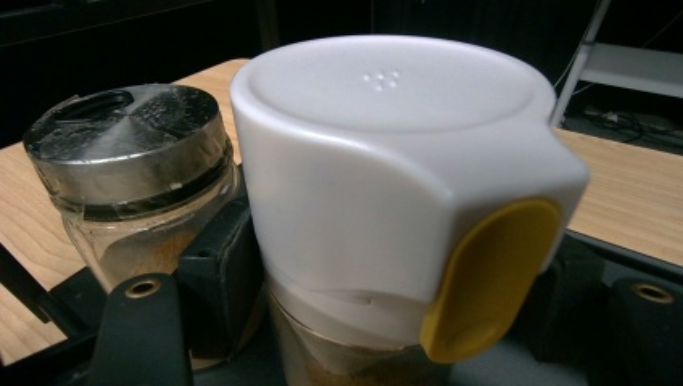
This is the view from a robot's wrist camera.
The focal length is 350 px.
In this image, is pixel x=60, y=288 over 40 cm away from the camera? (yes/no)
No
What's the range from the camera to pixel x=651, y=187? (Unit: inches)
8.8 in
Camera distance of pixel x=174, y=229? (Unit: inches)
4.4 in
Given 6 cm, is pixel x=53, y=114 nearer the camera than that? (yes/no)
No
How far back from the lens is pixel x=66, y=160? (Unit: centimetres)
9.6 cm
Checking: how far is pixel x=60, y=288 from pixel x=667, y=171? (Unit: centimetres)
38.0 cm
